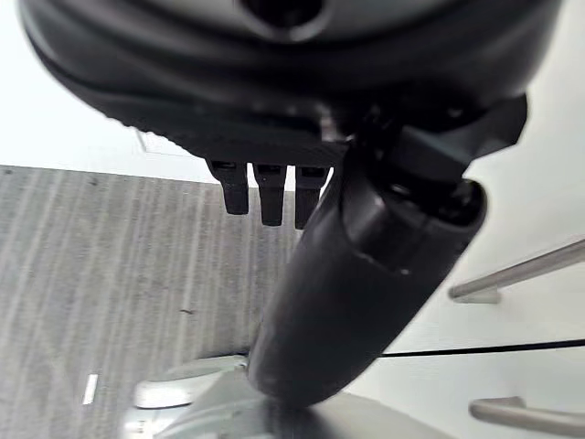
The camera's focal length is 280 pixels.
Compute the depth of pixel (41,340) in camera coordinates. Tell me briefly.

Depth: 53.9 centimetres.

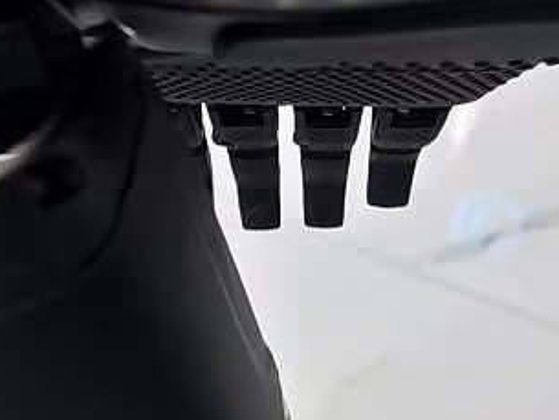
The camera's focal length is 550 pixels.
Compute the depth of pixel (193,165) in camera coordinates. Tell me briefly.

Depth: 6.3 centimetres.

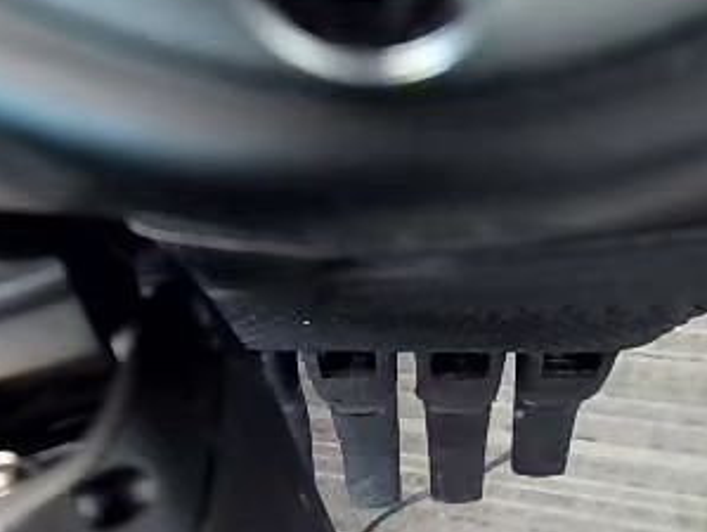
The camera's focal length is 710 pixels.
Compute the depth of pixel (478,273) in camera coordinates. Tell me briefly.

Depth: 7.6 centimetres.

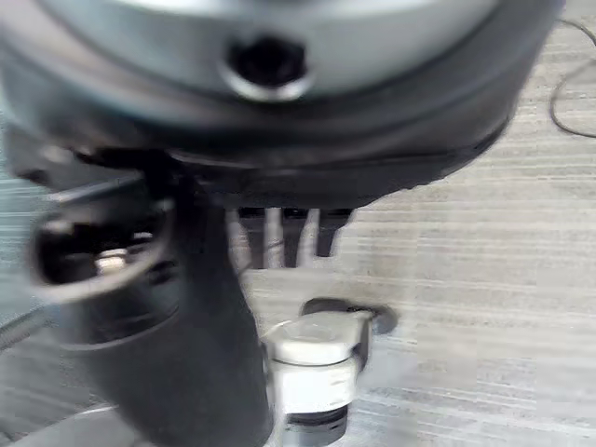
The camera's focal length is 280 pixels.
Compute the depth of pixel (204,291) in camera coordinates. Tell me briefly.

Depth: 8.2 centimetres.

